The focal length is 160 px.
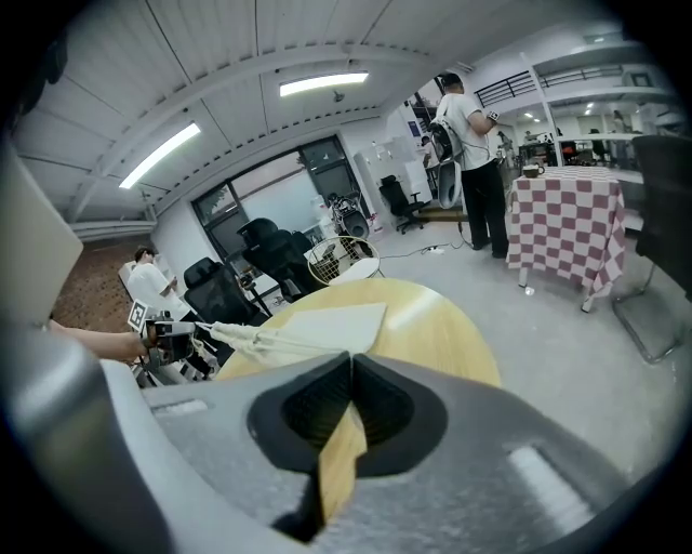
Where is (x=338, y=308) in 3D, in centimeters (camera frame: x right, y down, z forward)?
(-2.4, 8.9, 39.3)

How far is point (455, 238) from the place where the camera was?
214.4 centimetres

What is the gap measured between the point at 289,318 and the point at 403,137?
16.638ft

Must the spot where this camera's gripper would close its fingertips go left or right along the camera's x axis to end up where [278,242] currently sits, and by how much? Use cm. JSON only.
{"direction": "left", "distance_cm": 48.9}

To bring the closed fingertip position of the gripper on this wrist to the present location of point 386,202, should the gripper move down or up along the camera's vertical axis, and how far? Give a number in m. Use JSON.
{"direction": "up", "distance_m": 1.613}

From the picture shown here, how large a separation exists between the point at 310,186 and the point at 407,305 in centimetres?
416.0

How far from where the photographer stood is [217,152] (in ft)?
7.34

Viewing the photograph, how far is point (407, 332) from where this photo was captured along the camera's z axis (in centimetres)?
25.9

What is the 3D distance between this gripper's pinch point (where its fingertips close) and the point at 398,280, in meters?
0.33

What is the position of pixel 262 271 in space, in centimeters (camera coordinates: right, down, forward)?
(-73.2, -1.0, 129.0)

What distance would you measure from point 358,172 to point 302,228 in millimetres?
1991

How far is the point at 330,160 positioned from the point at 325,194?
2.965ft

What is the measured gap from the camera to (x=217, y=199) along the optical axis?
2.98 m

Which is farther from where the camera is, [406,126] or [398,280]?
[406,126]

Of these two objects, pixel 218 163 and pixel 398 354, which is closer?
pixel 398 354

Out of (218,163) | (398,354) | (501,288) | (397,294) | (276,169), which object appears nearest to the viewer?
(398,354)

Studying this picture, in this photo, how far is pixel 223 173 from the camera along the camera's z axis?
105.72 inches

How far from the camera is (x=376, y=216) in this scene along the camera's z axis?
11.592 ft

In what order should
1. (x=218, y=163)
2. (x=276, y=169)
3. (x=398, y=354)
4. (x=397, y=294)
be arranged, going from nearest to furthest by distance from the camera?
(x=398, y=354), (x=397, y=294), (x=218, y=163), (x=276, y=169)

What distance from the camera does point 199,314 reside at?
119.3 cm

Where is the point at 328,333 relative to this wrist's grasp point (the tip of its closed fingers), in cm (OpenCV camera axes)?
(-3.7, 7.7, 22.5)

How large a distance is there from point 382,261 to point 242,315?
201.0 cm

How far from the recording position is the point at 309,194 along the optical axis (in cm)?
373.7

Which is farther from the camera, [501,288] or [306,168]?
[306,168]

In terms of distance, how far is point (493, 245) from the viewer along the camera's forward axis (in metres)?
1.37

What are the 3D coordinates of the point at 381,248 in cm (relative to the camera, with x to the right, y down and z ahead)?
(61.2, -45.4, 305.1)

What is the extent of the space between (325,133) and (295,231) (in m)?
2.56
